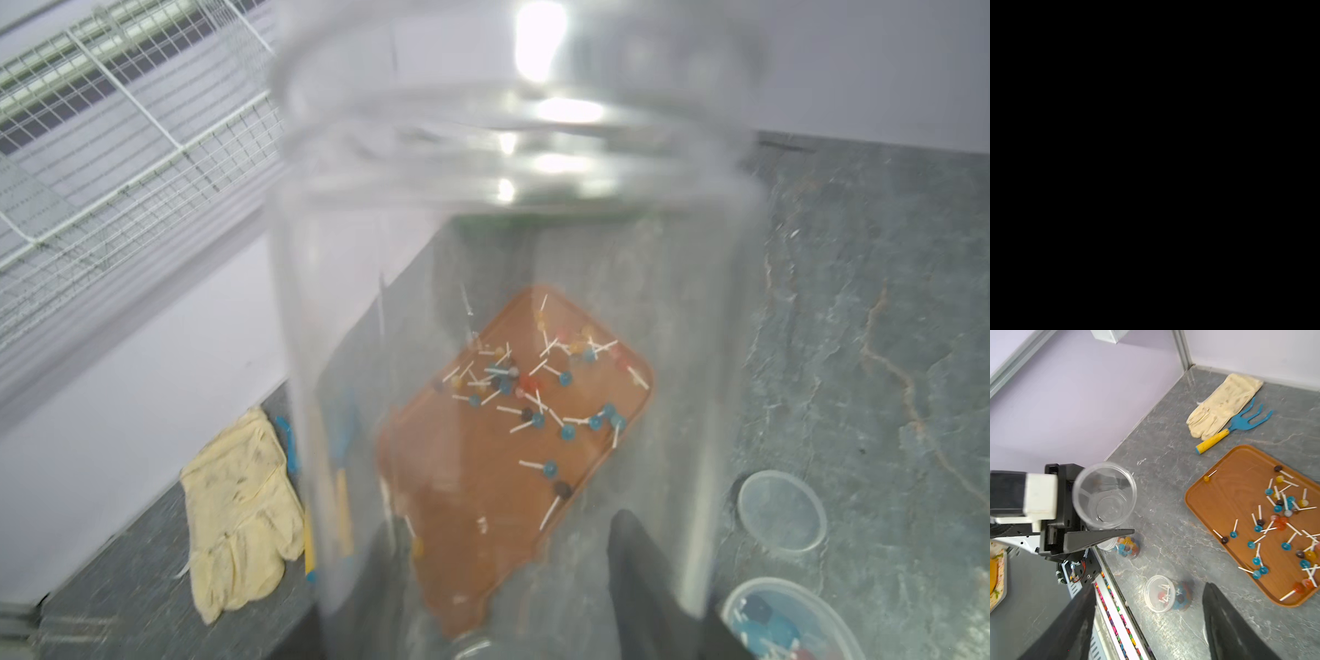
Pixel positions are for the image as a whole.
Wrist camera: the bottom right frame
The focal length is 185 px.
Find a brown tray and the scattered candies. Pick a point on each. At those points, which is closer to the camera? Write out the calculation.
Brown tray: pixel (1224, 490), depth ≈ 46.9 cm
Scattered candies: pixel (1282, 524), depth ≈ 37.3 cm
Depths: 37.3 < 46.9
Closer to the camera: scattered candies
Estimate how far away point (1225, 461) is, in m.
0.501
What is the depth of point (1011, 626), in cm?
59.7
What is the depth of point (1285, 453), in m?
0.443
